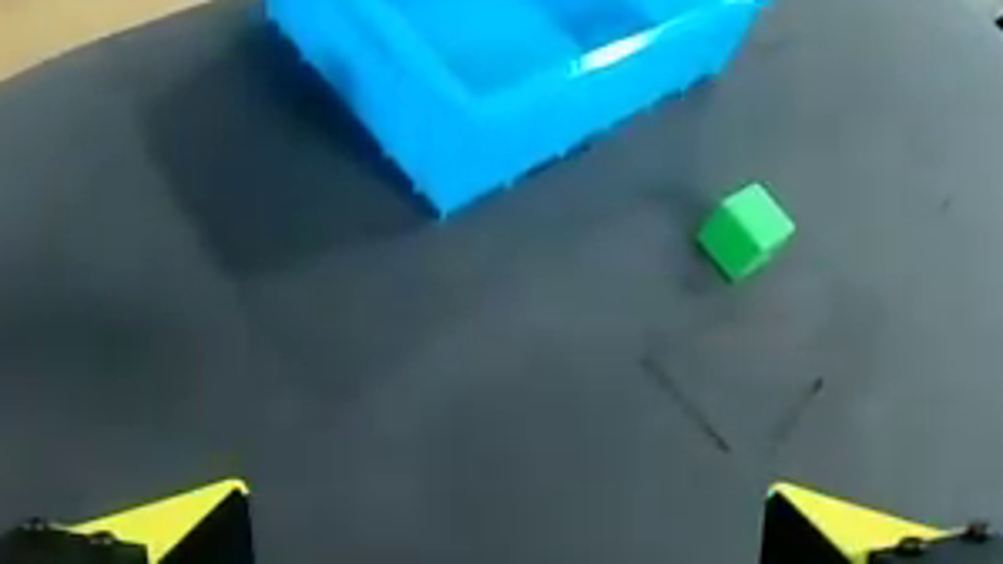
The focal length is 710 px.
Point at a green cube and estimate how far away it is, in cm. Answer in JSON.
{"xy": [743, 233], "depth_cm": 30.4}
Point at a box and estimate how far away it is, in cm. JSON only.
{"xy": [508, 105], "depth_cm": 25.1}
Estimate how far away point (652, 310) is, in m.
0.299
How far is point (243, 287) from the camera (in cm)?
26.2
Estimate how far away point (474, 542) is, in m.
0.226
